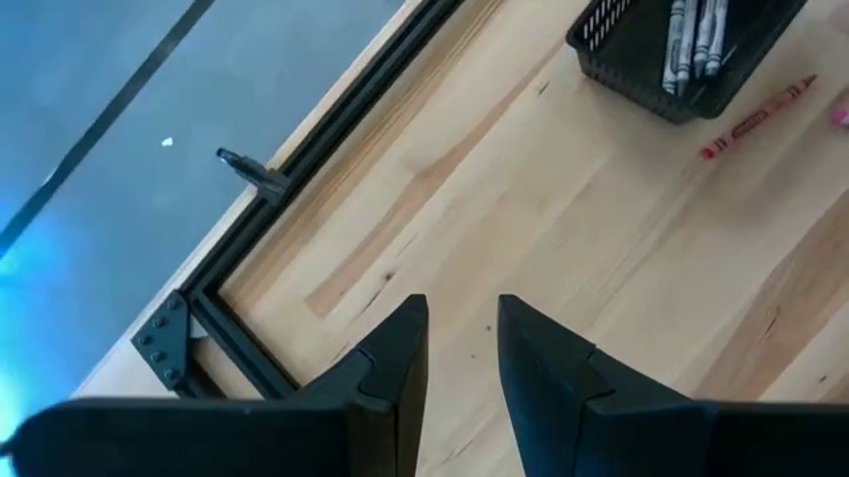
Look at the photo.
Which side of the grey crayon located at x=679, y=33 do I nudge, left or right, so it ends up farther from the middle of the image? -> left
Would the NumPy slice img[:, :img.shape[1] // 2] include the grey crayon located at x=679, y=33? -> no
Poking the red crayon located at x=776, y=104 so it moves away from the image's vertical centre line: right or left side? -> left
